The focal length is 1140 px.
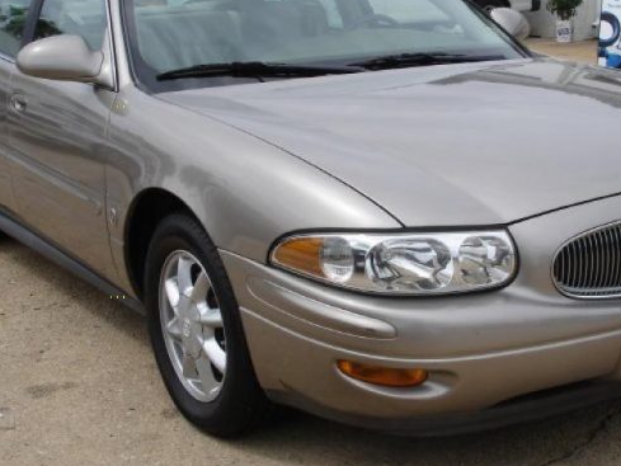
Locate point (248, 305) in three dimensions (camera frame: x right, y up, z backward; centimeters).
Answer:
(-17, -20, -322)

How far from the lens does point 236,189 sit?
3.28 metres

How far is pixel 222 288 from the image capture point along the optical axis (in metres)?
3.33

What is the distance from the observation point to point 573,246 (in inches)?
118

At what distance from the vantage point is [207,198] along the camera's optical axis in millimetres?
3383

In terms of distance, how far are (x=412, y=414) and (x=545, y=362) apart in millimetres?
375

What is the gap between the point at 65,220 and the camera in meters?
4.46

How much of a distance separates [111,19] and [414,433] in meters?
2.02

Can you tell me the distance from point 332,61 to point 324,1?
0.38 m

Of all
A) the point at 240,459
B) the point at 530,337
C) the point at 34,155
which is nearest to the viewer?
the point at 530,337

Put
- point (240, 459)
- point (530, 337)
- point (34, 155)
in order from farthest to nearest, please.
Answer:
point (34, 155) → point (240, 459) → point (530, 337)

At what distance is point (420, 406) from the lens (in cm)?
295

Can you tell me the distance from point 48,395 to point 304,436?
1.02 metres

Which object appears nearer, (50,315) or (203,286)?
(203,286)

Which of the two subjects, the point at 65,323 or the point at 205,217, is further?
the point at 65,323

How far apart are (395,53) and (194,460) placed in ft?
5.68

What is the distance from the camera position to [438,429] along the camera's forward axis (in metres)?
3.04

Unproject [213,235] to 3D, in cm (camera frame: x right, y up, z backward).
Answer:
(-28, -1, -333)

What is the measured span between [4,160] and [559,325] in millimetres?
2929

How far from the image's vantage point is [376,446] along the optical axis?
3584 mm

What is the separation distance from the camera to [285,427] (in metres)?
3.71

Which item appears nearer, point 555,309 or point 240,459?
point 555,309

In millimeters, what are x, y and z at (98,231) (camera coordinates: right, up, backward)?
(-763, 5, -4142)
